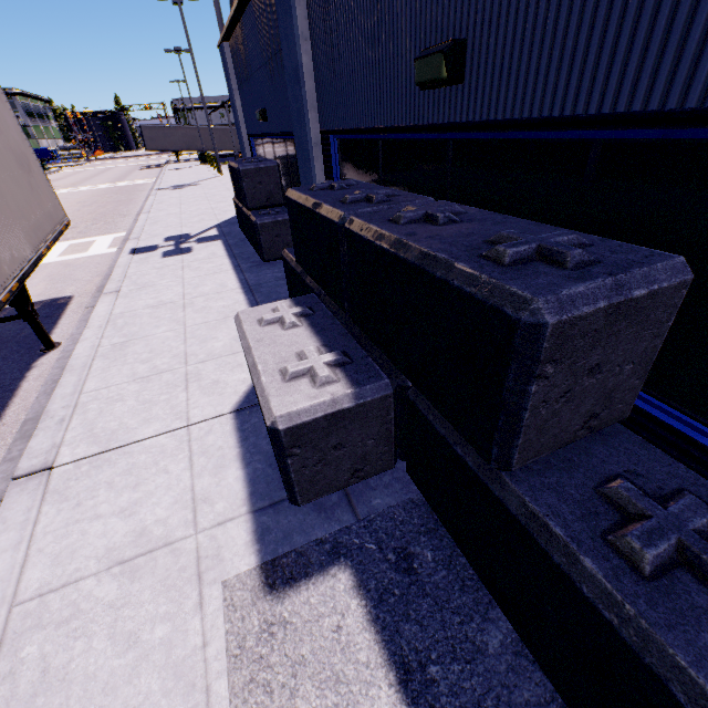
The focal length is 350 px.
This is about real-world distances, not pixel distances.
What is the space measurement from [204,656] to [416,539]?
1599 mm

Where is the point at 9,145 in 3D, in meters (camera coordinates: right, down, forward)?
(-6.00, -3.63, 6.16)

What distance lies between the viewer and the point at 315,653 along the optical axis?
2.20 m

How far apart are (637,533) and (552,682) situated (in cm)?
102

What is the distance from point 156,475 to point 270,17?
8.28 metres

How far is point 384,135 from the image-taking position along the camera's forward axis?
4.27 m

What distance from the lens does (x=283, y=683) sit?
2092 millimetres

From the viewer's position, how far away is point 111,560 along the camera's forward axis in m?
2.74

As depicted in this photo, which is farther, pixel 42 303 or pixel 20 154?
pixel 42 303

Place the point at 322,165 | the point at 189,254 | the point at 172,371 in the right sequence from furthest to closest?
the point at 189,254 > the point at 322,165 > the point at 172,371

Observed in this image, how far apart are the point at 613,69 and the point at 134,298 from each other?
7726mm

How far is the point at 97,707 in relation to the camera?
6.85 feet

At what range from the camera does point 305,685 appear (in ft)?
6.81

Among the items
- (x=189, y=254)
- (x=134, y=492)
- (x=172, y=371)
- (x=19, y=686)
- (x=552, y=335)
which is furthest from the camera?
(x=189, y=254)

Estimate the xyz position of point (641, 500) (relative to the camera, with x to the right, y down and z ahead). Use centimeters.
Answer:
(133, 68, 164)

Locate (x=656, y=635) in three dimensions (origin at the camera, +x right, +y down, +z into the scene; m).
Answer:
(1.09, 1.01, 1.27)

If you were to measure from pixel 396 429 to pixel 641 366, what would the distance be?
66.4 inches

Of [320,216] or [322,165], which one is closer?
[320,216]

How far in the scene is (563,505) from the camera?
1710mm

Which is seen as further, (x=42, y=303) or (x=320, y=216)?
(x=42, y=303)

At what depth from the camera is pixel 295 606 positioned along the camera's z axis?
7.95 feet

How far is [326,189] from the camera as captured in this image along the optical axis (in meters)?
4.04

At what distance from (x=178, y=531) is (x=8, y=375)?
15.6 feet
